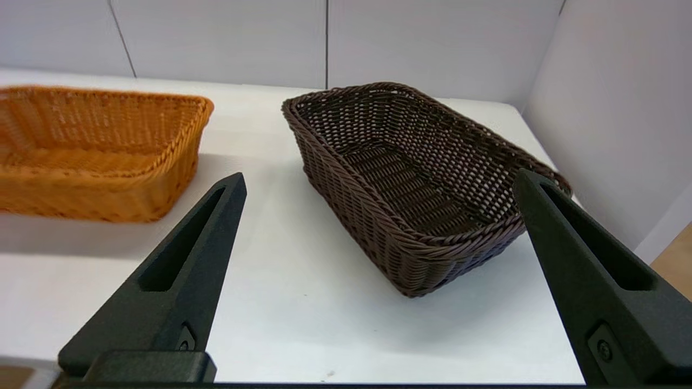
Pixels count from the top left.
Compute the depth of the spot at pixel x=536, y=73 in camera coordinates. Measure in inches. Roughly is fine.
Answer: 25 inches
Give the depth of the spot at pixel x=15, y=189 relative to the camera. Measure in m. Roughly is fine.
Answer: 0.35 metres
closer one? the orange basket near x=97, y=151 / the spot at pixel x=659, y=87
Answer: The spot at pixel x=659, y=87
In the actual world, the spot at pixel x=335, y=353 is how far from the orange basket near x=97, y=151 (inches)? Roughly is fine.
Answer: 17 inches
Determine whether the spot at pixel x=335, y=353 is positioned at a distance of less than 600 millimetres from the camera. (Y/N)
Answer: Y
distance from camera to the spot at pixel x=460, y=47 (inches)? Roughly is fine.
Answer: 24 inches
